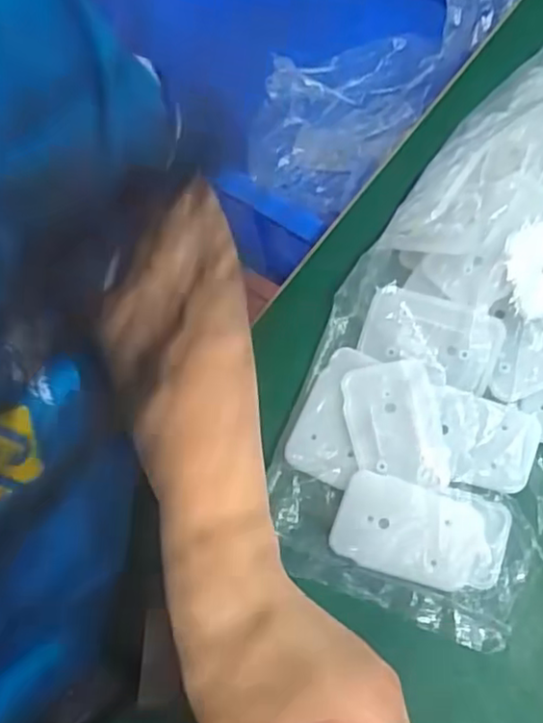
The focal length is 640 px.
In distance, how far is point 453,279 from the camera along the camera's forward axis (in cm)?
33.4

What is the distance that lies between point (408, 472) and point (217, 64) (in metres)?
0.84

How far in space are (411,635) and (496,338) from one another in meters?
0.15

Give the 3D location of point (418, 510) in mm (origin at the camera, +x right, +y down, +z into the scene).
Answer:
(69, 71, 288)

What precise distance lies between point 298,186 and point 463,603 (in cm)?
48.0

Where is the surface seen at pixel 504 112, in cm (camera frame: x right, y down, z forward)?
(12.7, -12.9, 36.7)

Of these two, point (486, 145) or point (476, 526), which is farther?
point (486, 145)

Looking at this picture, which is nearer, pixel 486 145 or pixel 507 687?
pixel 507 687

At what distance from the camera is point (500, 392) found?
0.32 m

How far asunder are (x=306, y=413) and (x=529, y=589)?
0.14 metres

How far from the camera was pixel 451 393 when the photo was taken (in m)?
0.32

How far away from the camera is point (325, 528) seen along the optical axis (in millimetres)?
302

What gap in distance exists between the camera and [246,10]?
3.061 ft

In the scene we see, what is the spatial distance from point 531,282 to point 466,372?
0.05 meters

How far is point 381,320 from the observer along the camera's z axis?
33.6 centimetres

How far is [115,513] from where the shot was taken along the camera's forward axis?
26.8cm

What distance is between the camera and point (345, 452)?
316 mm

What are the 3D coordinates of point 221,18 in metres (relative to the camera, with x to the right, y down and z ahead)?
(-0.056, -0.432, 0.957)

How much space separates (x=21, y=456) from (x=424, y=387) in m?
0.20

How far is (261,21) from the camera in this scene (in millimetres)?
933
